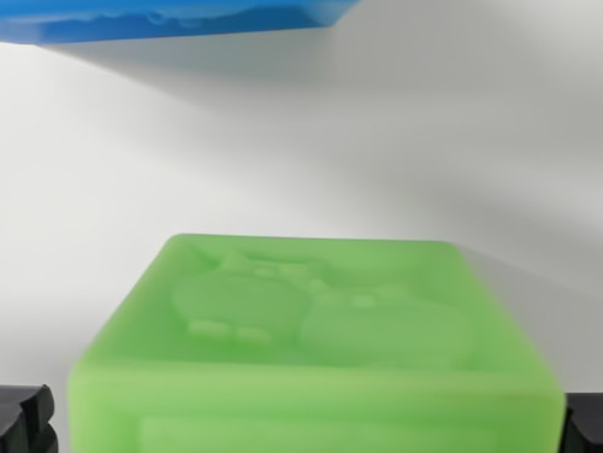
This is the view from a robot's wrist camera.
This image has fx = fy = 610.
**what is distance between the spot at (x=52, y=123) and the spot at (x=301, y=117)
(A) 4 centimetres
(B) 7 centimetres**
A

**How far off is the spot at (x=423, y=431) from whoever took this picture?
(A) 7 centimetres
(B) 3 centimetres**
A

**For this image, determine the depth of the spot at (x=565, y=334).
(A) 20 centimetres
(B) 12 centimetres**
B

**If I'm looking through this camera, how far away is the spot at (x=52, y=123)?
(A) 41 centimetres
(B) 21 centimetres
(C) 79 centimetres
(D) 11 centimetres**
D

